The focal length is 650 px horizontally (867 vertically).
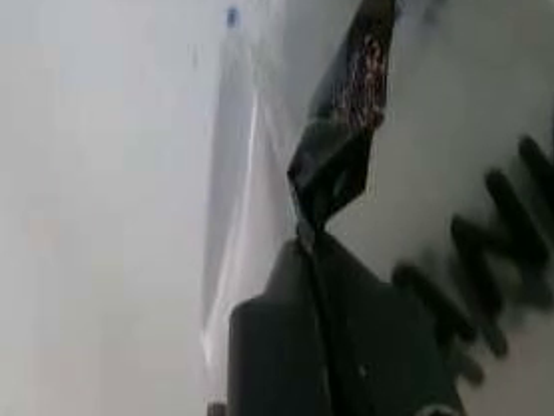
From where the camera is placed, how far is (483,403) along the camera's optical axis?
0.235 meters

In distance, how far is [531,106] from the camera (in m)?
0.200

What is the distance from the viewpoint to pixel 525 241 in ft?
0.696

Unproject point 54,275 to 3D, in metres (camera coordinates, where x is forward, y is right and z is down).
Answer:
(0.424, -0.149, 0.034)

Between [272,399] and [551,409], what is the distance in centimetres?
16.0

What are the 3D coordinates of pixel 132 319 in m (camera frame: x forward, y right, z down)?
(0.390, -0.089, 0.052)

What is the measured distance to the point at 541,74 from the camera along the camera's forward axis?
0.196 m

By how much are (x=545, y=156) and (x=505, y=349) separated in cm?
5.3

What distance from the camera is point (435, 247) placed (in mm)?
229

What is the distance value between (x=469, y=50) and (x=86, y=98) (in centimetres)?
20.9

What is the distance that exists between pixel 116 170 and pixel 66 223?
6.6 cm

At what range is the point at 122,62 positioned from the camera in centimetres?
31.5

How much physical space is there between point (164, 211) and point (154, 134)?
3.3cm

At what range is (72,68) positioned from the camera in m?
0.338

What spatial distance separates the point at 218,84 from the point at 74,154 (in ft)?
0.389

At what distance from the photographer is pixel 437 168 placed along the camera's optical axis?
0.727ft

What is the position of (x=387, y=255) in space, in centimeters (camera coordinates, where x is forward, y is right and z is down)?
(24.0, 4.0, 1.4)

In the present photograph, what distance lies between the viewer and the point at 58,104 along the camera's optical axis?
0.355m
